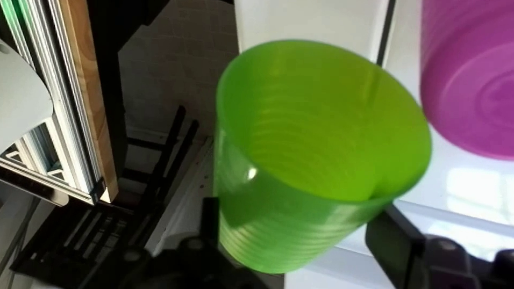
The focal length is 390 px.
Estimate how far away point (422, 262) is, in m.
0.114
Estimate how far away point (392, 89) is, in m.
0.153
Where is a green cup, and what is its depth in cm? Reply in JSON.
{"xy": [320, 147], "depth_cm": 18.0}
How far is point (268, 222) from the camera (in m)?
0.137
